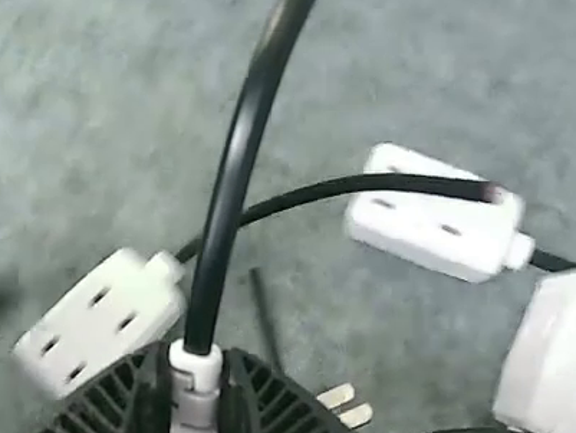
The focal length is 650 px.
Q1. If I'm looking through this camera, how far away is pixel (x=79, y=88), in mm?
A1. 238mm.

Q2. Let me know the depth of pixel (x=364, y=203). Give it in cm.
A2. 21cm.

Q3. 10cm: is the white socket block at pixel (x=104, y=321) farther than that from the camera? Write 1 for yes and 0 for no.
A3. 1

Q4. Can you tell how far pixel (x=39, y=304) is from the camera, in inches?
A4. 8in.

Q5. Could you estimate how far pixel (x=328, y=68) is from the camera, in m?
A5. 0.24m.

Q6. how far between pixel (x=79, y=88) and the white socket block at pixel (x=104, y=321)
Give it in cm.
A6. 9cm.

